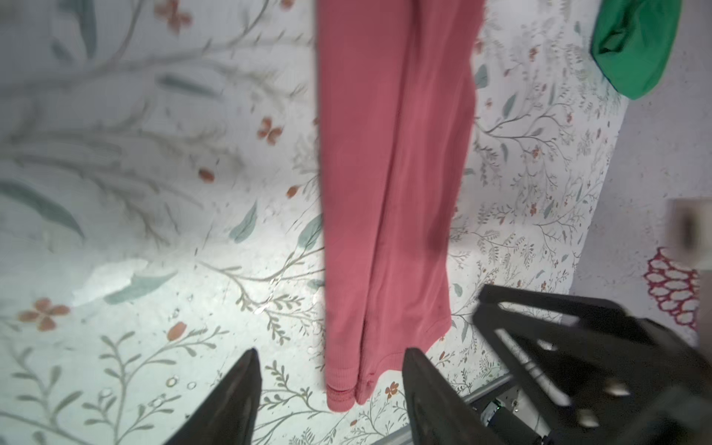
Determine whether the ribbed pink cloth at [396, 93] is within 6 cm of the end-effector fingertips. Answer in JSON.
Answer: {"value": false}
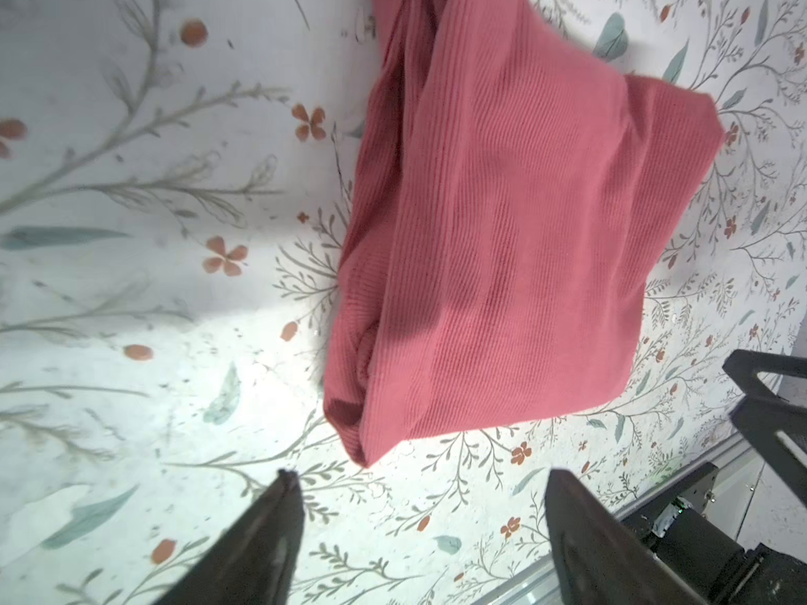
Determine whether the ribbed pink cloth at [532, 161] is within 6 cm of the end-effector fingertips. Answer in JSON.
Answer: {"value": false}
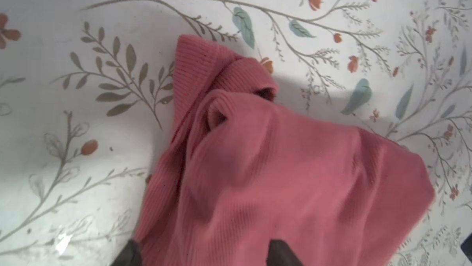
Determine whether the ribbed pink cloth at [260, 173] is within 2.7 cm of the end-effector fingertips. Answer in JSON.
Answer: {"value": false}
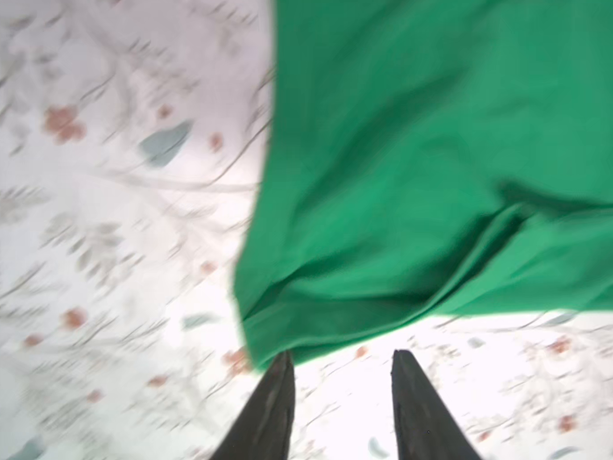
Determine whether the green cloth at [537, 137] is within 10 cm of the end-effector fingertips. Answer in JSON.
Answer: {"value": false}
